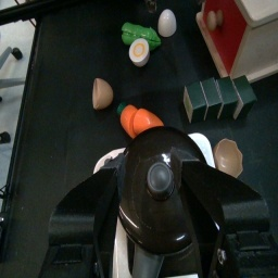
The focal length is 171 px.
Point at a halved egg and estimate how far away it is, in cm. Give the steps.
Pixel: (140, 52)
Edge pixels: (129, 52), (149, 52)
Size in the image = 149 - 129 = 20 px
Actual size ≈ 3.9 cm
Distance = focal length × actual size / size in the image = 171 × 3.9 / 20 = 33.3 cm
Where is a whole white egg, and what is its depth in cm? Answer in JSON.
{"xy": [167, 22], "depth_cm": 34.4}
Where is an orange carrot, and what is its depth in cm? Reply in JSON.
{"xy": [139, 117], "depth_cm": 27.4}
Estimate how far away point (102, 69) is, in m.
0.36
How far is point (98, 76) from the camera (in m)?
0.36
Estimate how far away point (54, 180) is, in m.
0.30
